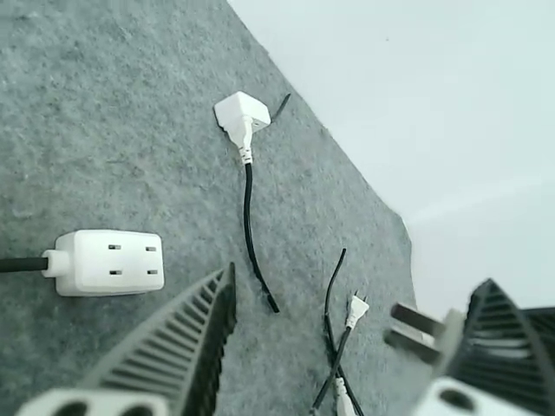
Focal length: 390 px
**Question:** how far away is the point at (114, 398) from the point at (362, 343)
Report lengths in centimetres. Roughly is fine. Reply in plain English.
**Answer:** A straight line from the point at (362, 343) to the point at (114, 398) would be 42 cm long.

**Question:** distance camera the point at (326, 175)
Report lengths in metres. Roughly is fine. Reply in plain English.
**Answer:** The point at (326, 175) appears at a camera distance of 0.52 m.

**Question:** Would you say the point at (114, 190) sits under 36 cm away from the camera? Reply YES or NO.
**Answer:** YES.

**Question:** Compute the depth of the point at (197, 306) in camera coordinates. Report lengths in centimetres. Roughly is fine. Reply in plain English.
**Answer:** The camera is separated from the point at (197, 306) by 10 cm.

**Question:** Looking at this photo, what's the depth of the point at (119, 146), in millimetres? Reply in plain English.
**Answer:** The depth of the point at (119, 146) is 231 mm.

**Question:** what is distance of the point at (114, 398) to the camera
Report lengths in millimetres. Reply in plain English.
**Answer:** The point at (114, 398) is at a depth of 71 mm.

